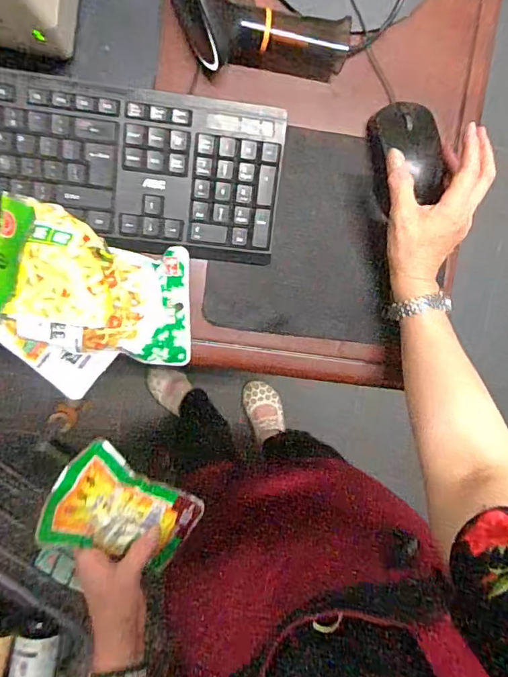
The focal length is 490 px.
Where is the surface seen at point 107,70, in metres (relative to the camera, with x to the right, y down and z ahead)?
(-0.130, -0.239, 0.438)

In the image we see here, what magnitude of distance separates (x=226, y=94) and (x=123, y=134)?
0.343 ft

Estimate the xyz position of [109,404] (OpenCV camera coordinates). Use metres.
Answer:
(-0.348, 0.159, 1.183)

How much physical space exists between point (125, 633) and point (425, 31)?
2.088 ft

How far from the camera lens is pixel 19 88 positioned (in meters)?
0.41

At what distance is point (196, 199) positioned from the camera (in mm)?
441

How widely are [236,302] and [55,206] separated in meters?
0.19

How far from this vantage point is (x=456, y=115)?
0.48 m

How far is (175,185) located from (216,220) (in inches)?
1.82

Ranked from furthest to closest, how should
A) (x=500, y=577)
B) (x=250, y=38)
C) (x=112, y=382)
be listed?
(x=112, y=382) > (x=250, y=38) > (x=500, y=577)

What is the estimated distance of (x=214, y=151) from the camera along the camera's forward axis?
0.43m

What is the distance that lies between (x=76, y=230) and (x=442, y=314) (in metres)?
0.33

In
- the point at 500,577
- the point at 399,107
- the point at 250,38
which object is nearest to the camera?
the point at 500,577

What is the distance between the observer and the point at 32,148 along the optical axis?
418 mm

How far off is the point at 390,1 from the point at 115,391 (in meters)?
0.96

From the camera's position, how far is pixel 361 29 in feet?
1.50

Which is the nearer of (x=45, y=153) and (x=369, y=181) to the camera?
(x=45, y=153)

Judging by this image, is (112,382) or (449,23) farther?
(112,382)

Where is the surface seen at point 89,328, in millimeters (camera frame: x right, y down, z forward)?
(-144, -9, 433)

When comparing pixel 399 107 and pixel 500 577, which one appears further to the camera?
pixel 399 107

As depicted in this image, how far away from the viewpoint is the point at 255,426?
3.970 ft

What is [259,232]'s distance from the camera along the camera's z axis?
452 mm

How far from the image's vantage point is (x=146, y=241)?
445mm
